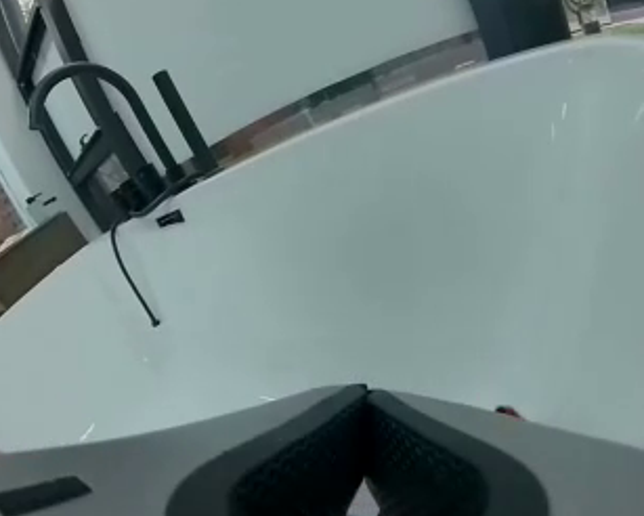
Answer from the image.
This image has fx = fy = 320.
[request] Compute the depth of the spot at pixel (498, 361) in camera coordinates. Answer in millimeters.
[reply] 353 millimeters.
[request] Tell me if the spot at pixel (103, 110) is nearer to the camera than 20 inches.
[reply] No.
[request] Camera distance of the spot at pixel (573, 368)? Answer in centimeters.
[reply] 27.9 centimeters.
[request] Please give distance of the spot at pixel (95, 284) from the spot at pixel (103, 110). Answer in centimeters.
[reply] 91.2 centimeters.
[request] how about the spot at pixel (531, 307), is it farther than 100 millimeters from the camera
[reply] Yes.
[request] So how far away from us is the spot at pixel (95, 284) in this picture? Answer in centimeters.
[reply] 99.7 centimeters.
